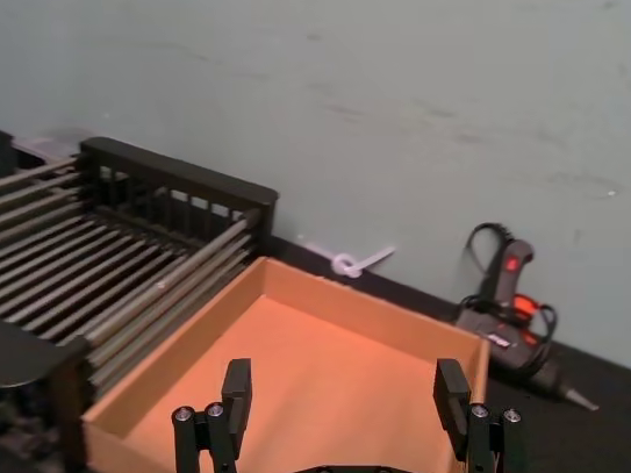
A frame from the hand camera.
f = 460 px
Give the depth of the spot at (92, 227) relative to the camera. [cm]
Estimated at 46.8cm.
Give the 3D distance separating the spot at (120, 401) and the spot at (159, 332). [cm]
roughly 5.4cm
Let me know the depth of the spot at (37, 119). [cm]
Approximately 65.7cm.
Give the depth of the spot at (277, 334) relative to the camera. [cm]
38.4cm.
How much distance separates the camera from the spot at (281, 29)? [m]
Maybe 0.436m.
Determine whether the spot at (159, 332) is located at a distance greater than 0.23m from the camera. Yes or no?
Yes.
